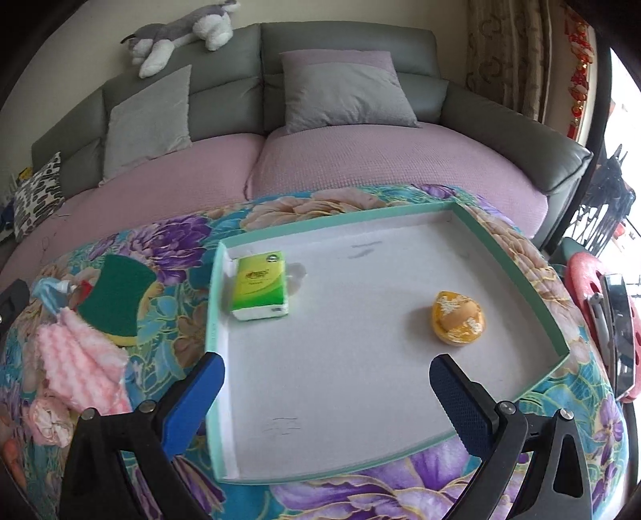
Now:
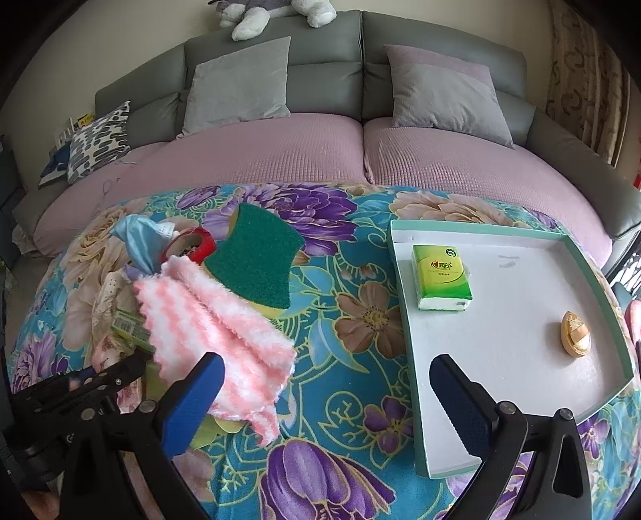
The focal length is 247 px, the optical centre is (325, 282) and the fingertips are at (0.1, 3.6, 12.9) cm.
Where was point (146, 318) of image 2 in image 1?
[43, 354]
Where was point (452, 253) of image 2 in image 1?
[273, 258]
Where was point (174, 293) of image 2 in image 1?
[58, 335]
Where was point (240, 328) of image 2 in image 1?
[94, 354]
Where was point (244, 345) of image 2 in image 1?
[99, 366]
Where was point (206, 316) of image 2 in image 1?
[78, 348]
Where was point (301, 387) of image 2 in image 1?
[150, 398]
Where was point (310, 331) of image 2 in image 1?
[156, 352]
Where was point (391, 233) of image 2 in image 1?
[224, 251]
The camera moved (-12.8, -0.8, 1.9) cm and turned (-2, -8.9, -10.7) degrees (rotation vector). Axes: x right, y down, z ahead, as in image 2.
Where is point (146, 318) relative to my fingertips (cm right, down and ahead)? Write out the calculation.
In image 1: (43, 354)
Lens distortion: too large to triangulate
Depth by eye ≈ 11.0 cm
Right of the camera ≈ -9.9 cm
Down from the camera ≈ 2.0 cm
From the fingertips = (right, down, depth) − fingertips = (-9.9, 2.0, 11.0) − (0.1, 3.6, 12.9) = (-10.0, -1.6, -1.9) cm
Between the fingers? no
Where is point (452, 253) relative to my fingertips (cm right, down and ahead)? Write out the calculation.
In image 1: (273, 258)
Lens distortion: too large to triangulate
Depth by eye ≈ 21.3 cm
Right of the camera ≈ 12.2 cm
Down from the camera ≈ -2.8 cm
From the fingertips = (right, down, depth) − fingertips = (12.2, -2.8, 21.3) − (0.1, 3.6, 12.9) = (12.1, -6.4, 8.4) cm
Between the fingers? no
